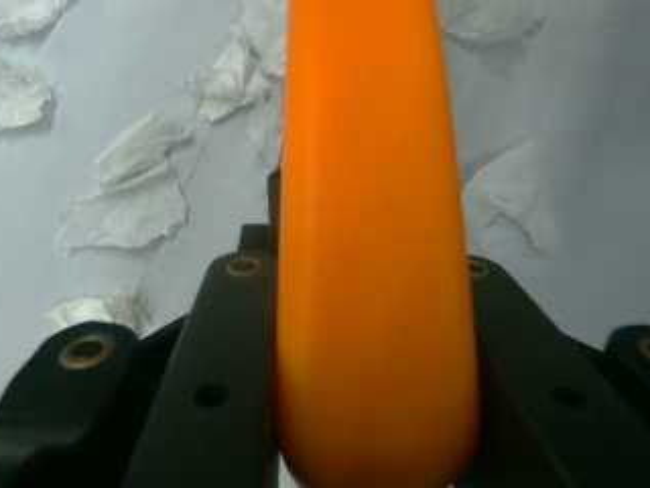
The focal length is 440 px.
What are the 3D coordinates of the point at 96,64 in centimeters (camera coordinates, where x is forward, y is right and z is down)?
(20.5, -11.0, -8.6)

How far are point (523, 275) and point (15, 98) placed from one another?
0.238 m

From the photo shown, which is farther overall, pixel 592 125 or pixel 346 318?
pixel 592 125

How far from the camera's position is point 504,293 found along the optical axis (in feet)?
0.269

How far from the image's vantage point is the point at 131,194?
187 mm

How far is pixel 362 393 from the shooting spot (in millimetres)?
59

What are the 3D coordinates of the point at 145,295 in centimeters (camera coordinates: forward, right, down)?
(17.7, -7.4, 2.1)

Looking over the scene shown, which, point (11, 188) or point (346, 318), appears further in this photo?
point (11, 188)

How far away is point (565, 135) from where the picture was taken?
17.5 cm

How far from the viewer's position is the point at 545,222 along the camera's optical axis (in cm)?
16.8

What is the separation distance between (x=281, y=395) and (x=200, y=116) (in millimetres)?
158

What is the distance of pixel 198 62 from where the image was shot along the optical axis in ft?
0.652

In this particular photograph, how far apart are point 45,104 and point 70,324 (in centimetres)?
10.7

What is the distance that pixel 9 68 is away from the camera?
0.673 ft

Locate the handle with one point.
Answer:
[370, 204]

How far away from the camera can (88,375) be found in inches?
2.37

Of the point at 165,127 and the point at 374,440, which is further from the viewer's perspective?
the point at 165,127

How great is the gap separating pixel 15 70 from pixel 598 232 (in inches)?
10.45
